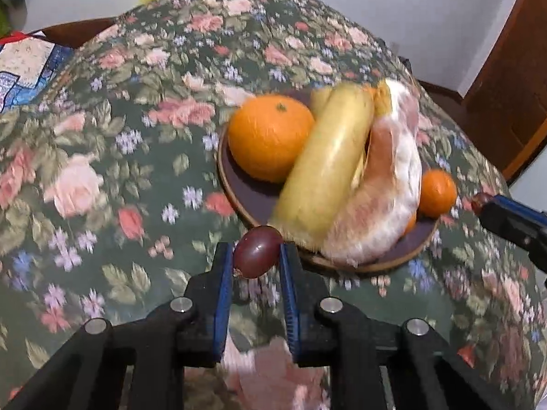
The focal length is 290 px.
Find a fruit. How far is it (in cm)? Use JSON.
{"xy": [269, 130], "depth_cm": 18.2}
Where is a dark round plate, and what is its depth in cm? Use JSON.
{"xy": [253, 199], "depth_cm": 19.5}
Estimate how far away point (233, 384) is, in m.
0.118
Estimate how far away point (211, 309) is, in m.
0.078
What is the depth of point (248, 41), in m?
0.392
